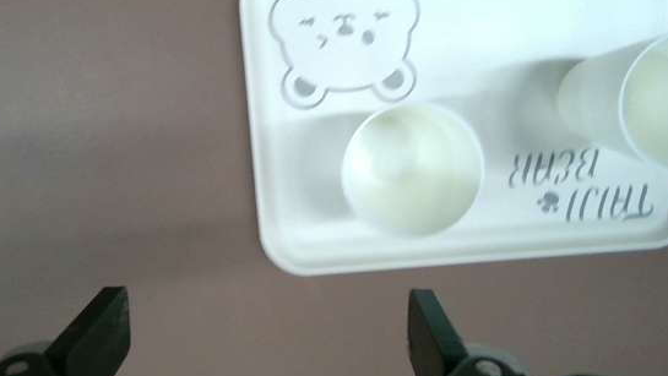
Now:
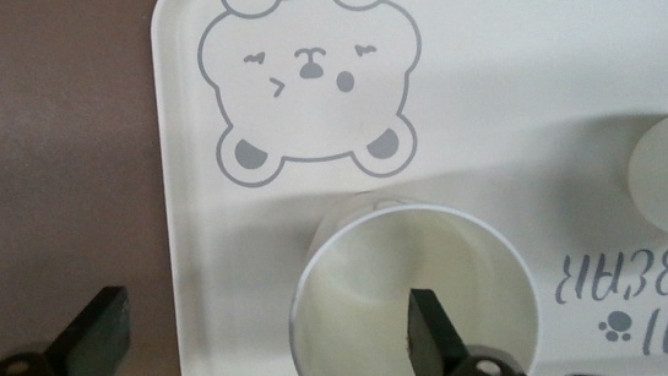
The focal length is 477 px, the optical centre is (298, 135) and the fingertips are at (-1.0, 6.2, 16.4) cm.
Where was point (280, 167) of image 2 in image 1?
[324, 95]
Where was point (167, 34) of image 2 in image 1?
[249, 6]
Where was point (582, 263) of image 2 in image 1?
[527, 160]
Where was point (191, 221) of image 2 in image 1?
[265, 131]
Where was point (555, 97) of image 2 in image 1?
[510, 47]
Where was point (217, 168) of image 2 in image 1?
[282, 96]
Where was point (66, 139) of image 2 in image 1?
[177, 79]
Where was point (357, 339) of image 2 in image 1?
[376, 201]
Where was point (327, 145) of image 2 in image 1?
[356, 80]
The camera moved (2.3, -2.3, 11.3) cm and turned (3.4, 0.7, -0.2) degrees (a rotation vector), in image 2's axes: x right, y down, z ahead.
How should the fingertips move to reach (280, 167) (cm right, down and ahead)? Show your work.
Match in image 1: (324, 95)
Lens distortion: small
Without the rotation = (324, 95) rotated by (-3.4, -0.7, 0.2) degrees = (318, 123)
Parallax in y = 123 - 167 = -44 px
Pixels from centre = 123 - 135 = -12 px
Depth = (focal length * move down - pixels from centre * move ahead) / parallax = (477 * (-2.3) - (-12) * 11.3) / (-44) = (-1097.1 - (-135.6)) / (-44) = -961.5 / (-44) = 21.9 cm
Right of the camera = (x - centre x) * depth / focal length = (280 - 298) * 21.9 / 477 = -0.8 cm
Down from the camera = (y - centre y) * depth / focal length = (167 - 135) * 21.9 / 477 = 1.5 cm
From the fingertips = (right, down, depth) - fingertips = (-0.8, 1.5, 21.9) - (-1.0, 6.2, 16.4) = (0.2, -4.7, 5.5) cm
If I closed now, would that point be between the fingertips? no
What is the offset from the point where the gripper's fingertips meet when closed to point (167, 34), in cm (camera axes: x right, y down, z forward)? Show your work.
Match in image 1: (249, 6)
Lens distortion: small
Without the rotation = (249, 6) rotated by (-3.4, -0.7, 0.2) degrees = (244, 36)
Parallax in x = 244 - 167 = 77 px
Pixels from centre = 244 - 298 = -54 px
Depth = (focal length * move right - pixels from centre * move ahead) / parallax = (477 * 2.3 - (-54) * 11.3) / 77 = (1097.1 - (-610.2)) / 77 = 1707.3 / 77 = 22.2 cm
Right of the camera = (x - centre x) * depth / focal length = (167 - 298) * 22.2 / 477 = -6.1 cm
Down from the camera = (y - centre y) * depth / focal length = (34 - 135) * 22.2 / 477 = -4.7 cm
From the fingertips = (right, down, depth) - fingertips = (-6.1, -4.7, 22.2) - (-1.0, 6.2, 16.4) = (-5.1, -10.9, 5.8) cm
If I closed now, would that point be between the fingertips? no
